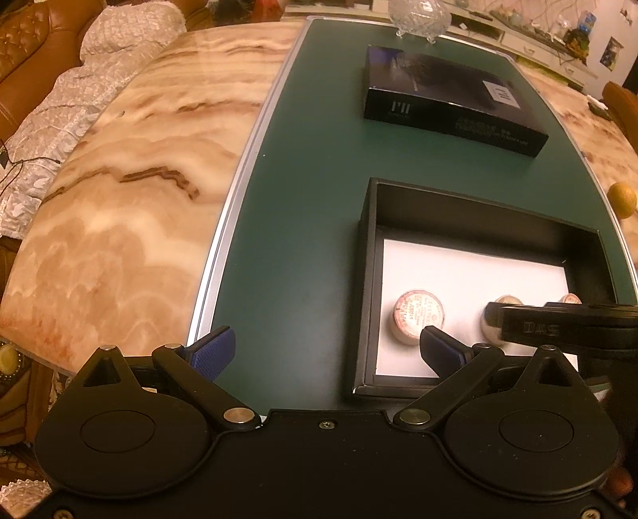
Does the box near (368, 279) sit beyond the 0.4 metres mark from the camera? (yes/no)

no

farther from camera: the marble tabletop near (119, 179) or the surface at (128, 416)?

Probably the marble tabletop near (119, 179).

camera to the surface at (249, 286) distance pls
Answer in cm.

Estimated at 24.2 centimetres.

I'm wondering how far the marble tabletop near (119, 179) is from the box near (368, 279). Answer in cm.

It's about 34.4 centimetres.

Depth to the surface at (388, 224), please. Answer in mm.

Estimated at 267 millimetres.

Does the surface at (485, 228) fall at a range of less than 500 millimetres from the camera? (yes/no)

yes

